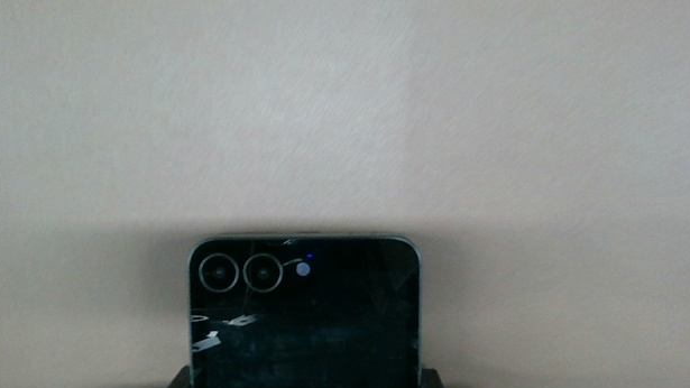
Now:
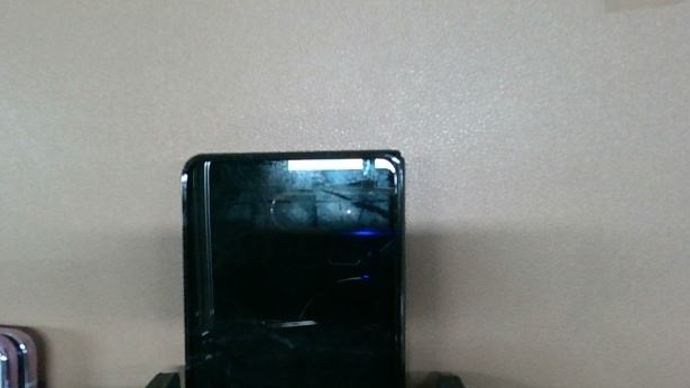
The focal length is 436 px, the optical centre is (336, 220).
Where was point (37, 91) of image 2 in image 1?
out of view
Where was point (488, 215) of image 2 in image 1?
out of view
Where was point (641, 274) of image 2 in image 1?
[133, 200]
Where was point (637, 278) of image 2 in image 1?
[130, 204]
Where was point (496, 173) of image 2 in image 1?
out of view
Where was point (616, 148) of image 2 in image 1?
[103, 80]
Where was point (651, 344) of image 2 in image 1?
[147, 267]
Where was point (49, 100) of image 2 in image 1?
out of view
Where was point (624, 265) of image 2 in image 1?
[117, 192]
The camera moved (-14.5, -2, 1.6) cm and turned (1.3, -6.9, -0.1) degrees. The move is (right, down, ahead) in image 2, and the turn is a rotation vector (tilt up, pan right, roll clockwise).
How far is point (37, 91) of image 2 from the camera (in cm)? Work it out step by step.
In image 1: out of view, so can't triangulate
Depth by eye ≈ 14.7 cm
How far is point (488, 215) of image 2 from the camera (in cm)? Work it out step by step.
In image 1: out of view, so can't triangulate
Depth by eye ≈ 13.7 cm
